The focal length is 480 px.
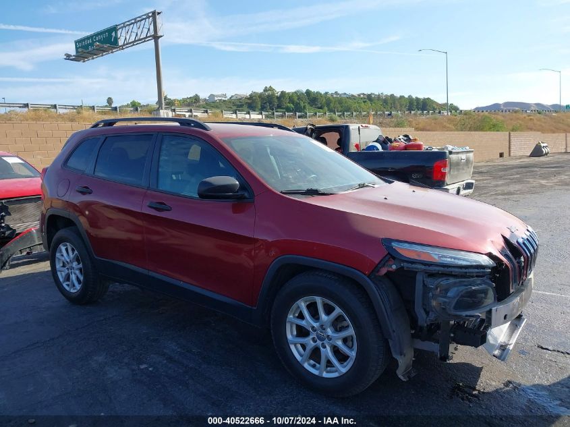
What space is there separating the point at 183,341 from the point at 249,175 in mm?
1589

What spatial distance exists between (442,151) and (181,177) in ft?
16.5

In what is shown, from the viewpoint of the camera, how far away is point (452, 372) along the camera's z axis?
353 centimetres

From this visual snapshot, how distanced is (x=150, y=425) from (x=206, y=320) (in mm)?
1691

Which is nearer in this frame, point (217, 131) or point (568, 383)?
point (568, 383)

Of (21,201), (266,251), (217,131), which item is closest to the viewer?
(266,251)

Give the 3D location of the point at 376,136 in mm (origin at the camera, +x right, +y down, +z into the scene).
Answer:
(2012, -1687, 10562)

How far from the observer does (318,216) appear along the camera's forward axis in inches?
126

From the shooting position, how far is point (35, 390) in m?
3.40

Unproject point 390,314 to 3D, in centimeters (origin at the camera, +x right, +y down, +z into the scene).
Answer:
(64, 60, 289)

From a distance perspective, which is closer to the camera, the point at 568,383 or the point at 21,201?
the point at 568,383

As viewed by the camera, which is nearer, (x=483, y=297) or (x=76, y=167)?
(x=483, y=297)

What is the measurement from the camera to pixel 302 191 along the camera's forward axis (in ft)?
11.7

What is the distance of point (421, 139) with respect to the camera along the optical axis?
28.5 meters

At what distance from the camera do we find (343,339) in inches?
125

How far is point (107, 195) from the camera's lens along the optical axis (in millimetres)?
4578

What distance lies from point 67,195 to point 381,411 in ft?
12.4

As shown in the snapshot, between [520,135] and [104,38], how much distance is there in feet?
111

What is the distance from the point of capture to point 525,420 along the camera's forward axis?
9.57 ft

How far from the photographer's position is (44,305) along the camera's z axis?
5176 mm

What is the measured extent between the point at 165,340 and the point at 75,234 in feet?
5.58

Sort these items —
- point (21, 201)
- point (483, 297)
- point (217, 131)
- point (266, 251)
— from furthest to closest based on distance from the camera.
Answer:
point (21, 201), point (217, 131), point (266, 251), point (483, 297)

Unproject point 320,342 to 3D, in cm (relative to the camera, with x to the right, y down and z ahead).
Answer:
(24, 86, 323)
